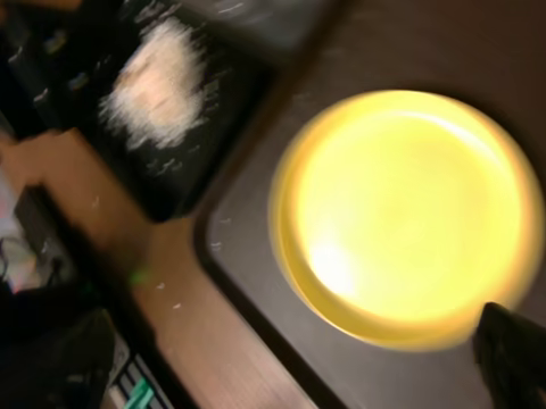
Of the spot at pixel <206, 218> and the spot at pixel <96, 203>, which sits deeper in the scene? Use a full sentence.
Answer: Looking at the spot at pixel <206, 218> and the spot at pixel <96, 203>, the one further back is the spot at pixel <96, 203>.
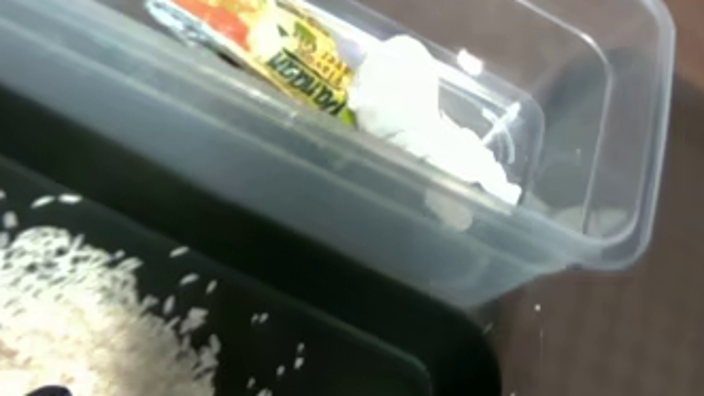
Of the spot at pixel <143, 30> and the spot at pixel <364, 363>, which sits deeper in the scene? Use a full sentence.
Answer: Looking at the spot at pixel <143, 30> and the spot at pixel <364, 363>, the one further back is the spot at pixel <364, 363>.
